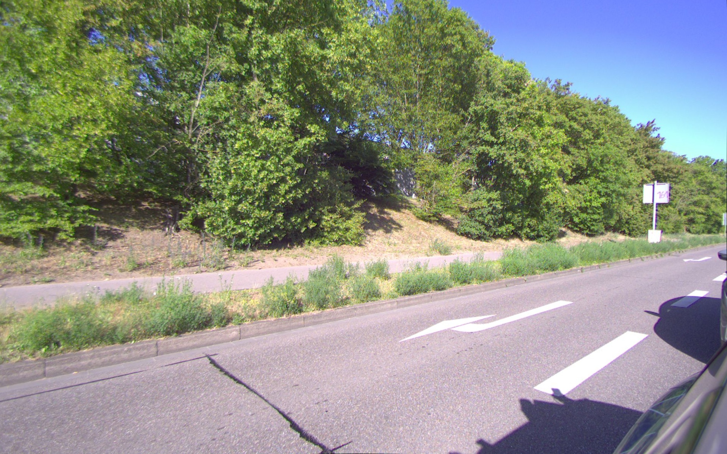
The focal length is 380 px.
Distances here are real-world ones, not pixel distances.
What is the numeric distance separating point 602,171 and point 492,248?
15.6m

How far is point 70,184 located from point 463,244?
14.0 metres

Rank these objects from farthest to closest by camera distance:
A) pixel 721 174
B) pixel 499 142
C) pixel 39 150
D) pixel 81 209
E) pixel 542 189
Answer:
pixel 721 174 > pixel 542 189 > pixel 499 142 > pixel 81 209 > pixel 39 150

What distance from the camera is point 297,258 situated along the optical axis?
10.7 metres

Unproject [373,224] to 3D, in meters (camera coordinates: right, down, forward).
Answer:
(0.60, 0.06, 15.67)

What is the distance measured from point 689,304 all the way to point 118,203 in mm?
13894

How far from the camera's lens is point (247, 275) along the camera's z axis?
8.42m

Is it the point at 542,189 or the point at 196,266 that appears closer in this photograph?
the point at 196,266

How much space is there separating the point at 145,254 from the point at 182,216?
1.86 meters

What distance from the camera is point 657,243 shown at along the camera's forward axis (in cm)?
2024

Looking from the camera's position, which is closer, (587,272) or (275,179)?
(275,179)

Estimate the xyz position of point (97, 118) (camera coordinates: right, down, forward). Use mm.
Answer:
(-5810, -2241, 8365)

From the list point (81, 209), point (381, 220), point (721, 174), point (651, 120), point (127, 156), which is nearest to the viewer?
point (81, 209)

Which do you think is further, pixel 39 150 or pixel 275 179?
pixel 275 179

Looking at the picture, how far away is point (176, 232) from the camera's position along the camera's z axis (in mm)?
10347

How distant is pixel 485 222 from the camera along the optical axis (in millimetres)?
18748

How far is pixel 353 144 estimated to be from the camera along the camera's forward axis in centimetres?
1744

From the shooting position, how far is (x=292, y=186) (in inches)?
461

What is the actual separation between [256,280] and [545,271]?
329 inches

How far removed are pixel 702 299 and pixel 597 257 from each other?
22.4ft

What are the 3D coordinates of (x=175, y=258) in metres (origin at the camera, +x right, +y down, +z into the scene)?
(-4.35, 0.82, 8.94)

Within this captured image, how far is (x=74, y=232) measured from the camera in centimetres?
897

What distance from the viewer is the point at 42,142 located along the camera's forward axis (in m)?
8.81
